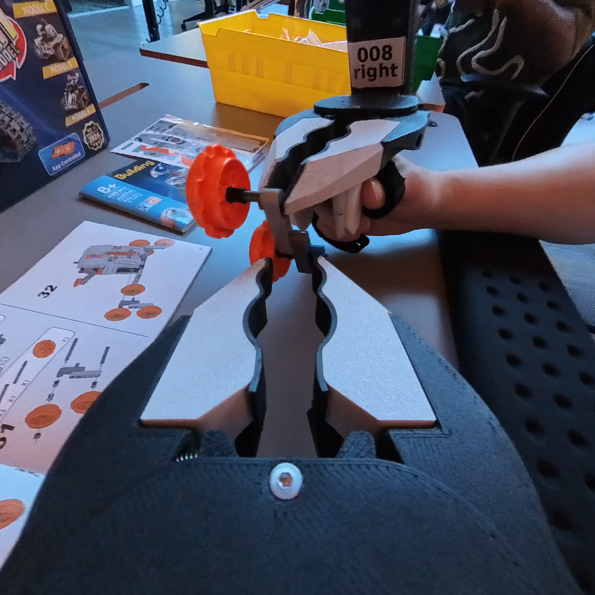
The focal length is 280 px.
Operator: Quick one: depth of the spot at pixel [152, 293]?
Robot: 21.9 centimetres
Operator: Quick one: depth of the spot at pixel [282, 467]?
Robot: 5.4 centimetres
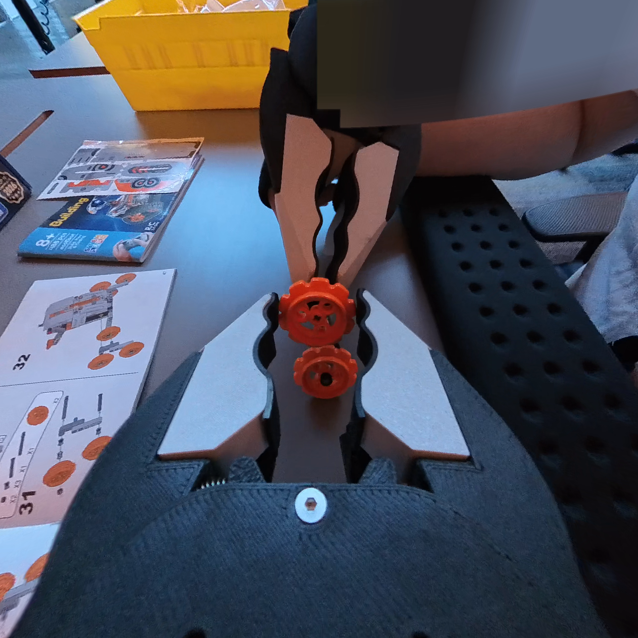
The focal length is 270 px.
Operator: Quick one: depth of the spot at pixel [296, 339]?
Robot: 13.7 centimetres
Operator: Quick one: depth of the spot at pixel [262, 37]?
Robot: 34.2 centimetres
